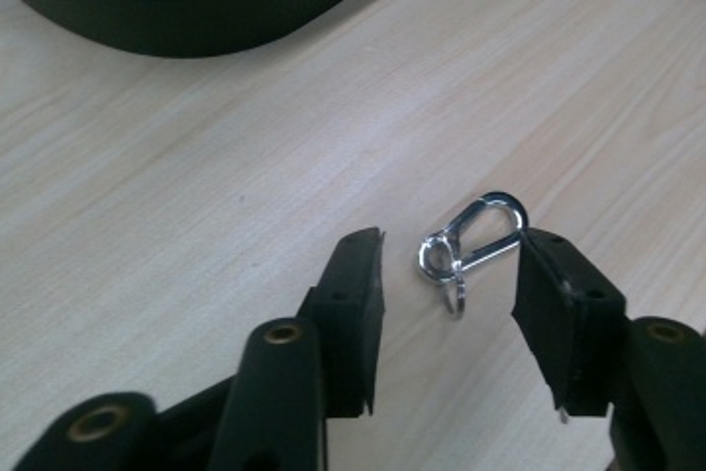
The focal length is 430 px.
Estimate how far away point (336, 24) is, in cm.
17.2
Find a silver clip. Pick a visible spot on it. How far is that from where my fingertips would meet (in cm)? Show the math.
Where the fingertips would meet: at (446, 263), depth ≈ 11.4 cm
Silver clip: at (442, 265), depth ≈ 15.7 cm
Forward = object depth - fingertip depth = 15.7 - 11.4 = 4.3 cm
Right of the fingertips ≈ 0.2 cm
Down from the fingertips ≈ 0.4 cm
Straight-line distance = sqrt(forward^2 + right^2 + down^2) = sqrt(4.3^2 + 0.2^2 + 0.4^2) = 4.3 cm
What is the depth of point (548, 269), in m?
0.09
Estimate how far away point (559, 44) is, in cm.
19.2
